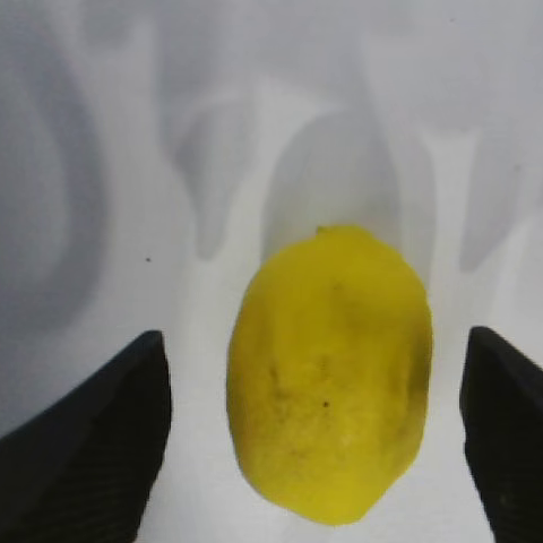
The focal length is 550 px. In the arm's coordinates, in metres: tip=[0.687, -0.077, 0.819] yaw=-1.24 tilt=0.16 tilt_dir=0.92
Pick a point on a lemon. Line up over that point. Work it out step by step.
Lemon: at (329, 373)
Going straight down, the gripper lands at: (312, 367)
Offset right in the image ≈ 0.004 m
Offset up in the image ≈ 0.006 m
Image right, in the arm's axes = (cos(yaw), sin(yaw)) = (cos(-1.24), sin(-1.24)) = (0.325, -0.946)
Image up, in the arm's axes = (-sin(yaw), cos(yaw)) = (0.946, 0.325)
Move = offset right × image right + offset up × image up = 0.004 × (0.325, -0.946) + 0.006 × (0.946, 0.325) = (0.007, -0.002) m
Target = tip + move = (0.687, -0.077) + (0.007, -0.002) = (0.694, -0.079) m
Distance to move = √(0.007² + (-0.002)²) = 0.007 m
Lined up to begin with (within 0.02 m)? 0.007 < 0.02, so yes
